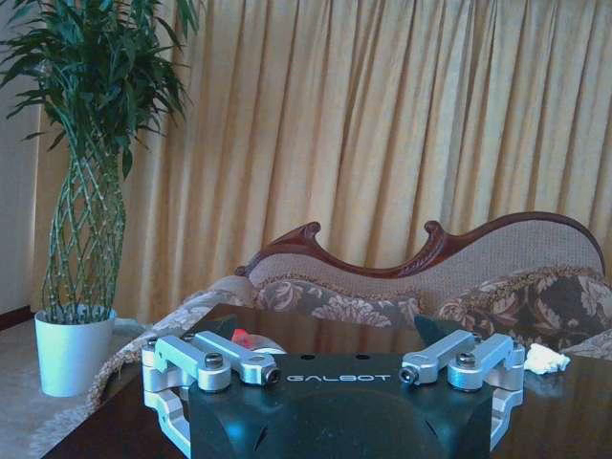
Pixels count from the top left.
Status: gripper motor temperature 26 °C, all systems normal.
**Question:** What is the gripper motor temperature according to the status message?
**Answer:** The gripper motor temperature is 26 °C.

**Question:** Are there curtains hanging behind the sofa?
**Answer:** Yes, there are.

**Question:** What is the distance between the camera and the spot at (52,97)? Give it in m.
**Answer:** 1.55 metres.

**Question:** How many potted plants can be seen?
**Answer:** Just one.

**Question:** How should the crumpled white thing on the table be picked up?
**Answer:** Pinch it gently with a light grip, since it looks soft and crumpled.

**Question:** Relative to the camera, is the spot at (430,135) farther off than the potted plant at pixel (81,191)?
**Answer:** Yes.

